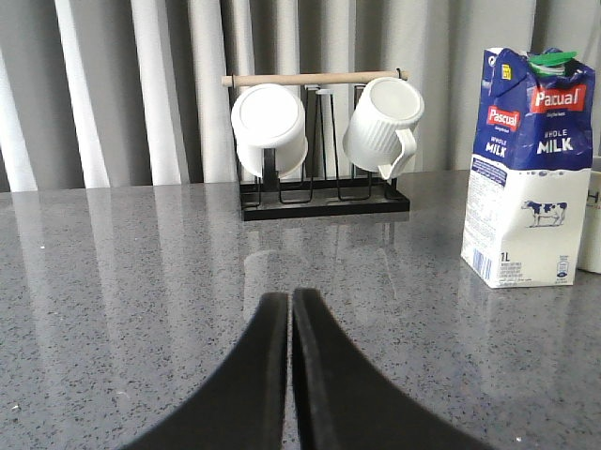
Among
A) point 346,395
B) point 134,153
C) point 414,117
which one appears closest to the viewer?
point 346,395

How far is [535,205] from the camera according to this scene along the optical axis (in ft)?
1.231

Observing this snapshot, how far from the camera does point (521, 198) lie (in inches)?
14.69

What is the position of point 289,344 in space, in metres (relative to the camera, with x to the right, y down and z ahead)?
(-0.007, 0.084, 0.276)

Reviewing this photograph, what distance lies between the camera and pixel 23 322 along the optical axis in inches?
14.64

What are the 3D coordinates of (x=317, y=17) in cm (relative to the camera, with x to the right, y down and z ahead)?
(2.6, -29.3, 72.4)

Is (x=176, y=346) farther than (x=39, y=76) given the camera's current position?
No

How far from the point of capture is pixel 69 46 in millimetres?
678

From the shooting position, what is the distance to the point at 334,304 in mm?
389

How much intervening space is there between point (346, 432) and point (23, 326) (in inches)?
15.15

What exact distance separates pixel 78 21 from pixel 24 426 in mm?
582

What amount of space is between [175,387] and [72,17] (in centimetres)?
58.5

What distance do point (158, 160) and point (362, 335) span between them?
521 millimetres

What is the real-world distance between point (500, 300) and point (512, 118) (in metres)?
0.150

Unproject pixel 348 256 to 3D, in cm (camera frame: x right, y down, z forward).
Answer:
(5.0, 5.4, 48.0)

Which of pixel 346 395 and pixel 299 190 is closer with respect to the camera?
pixel 346 395

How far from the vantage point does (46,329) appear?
1.184ft

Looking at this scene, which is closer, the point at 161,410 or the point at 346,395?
the point at 346,395

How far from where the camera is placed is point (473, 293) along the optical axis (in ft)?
1.313

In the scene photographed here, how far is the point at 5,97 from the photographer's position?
688mm

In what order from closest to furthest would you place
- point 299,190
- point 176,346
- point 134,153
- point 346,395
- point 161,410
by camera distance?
1. point 346,395
2. point 161,410
3. point 176,346
4. point 299,190
5. point 134,153

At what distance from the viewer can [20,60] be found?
0.685m

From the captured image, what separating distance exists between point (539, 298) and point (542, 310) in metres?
0.021
